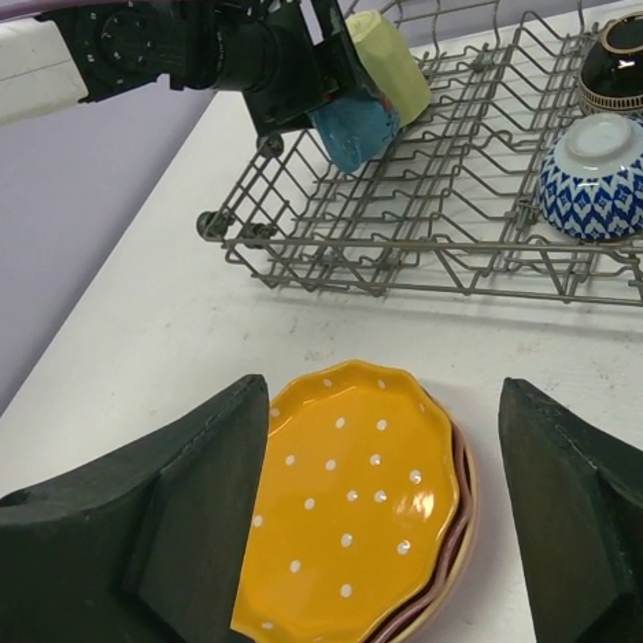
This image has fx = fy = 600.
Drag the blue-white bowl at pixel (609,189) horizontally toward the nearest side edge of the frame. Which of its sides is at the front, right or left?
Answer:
Right.
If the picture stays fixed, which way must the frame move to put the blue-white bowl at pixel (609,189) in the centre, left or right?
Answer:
Right.
